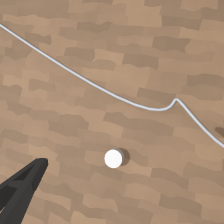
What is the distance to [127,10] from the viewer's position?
0.33m

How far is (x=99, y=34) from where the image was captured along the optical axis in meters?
0.34

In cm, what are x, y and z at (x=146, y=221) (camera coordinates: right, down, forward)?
(5.2, 16.5, 30.3)

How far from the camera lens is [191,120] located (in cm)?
29.6

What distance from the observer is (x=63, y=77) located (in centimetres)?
35.1

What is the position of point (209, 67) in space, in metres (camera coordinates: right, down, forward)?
(0.146, -0.068, 0.293)

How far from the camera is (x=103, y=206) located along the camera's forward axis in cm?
32.0

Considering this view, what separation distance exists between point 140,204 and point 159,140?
0.10 m

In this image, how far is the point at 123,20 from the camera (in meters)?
0.33

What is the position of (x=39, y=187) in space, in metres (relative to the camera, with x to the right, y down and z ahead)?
(-0.126, 0.129, 0.349)

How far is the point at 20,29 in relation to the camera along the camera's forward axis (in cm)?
37.9

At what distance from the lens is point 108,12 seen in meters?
0.34

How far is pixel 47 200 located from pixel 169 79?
0.28 m

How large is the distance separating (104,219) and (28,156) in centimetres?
16.8

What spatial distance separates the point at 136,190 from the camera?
1.013 feet
